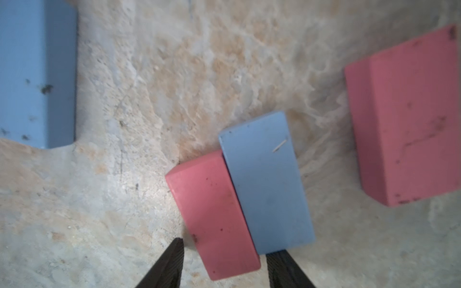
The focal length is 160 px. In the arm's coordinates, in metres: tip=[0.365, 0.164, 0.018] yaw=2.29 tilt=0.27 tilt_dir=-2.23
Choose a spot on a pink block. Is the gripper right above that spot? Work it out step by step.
Pink block: at (199, 182)
Where the gripper would land: (224, 244)
Offset right in the picture ~ -0.012 m
Offset up in the picture ~ 0.041 m
Picture right, in the arm's axes = (cos(yaw), sin(yaw)) = (cos(2.29), sin(2.29)) = (-0.659, 0.752)
Picture up, in the arm's axes = (-sin(yaw), cos(yaw)) = (-0.752, -0.659)
Move = offset right * picture right + offset up * picture up = -0.012 * (-0.659, 0.752) + 0.041 * (-0.752, -0.659) = (-0.023, -0.036) m
Goal = tip + move = (0.365, 0.164) + (-0.023, -0.036) = (0.342, 0.128) m
Length of the move = sqrt((-0.023)**2 + (-0.036)**2) = 0.043 m
Lined up (within 0.02 m)? 0.043 >= 0.02, so no
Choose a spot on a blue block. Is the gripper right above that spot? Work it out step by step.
Blue block: at (257, 146)
Where the gripper would land: (224, 244)
Offset right in the picture ~ 0.014 m
Offset up in the picture ~ 0.057 m
Picture right, in the arm's axes = (cos(yaw), sin(yaw)) = (cos(2.29), sin(2.29)) = (-0.659, 0.752)
Picture up, in the arm's axes = (-sin(yaw), cos(yaw)) = (-0.752, -0.659)
Move = offset right * picture right + offset up * picture up = 0.014 * (-0.659, 0.752) + 0.057 * (-0.752, -0.659) = (-0.052, -0.027) m
Goal = tip + move = (0.365, 0.164) + (-0.052, -0.027) = (0.313, 0.137) m
Length of the move = sqrt((-0.052)**2 + (-0.027)**2) = 0.059 m
Lined up (within 0.02 m)? 0.059 >= 0.02, so no
